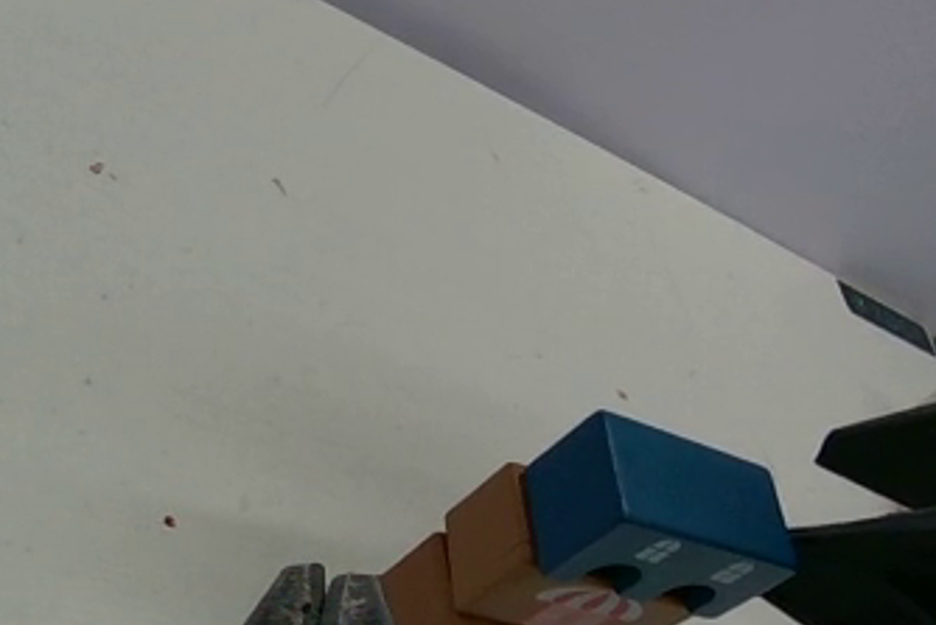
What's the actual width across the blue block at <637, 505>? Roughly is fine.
About 4 cm
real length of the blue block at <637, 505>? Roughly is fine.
About 7 cm
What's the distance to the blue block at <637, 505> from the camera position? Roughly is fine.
About 24 cm
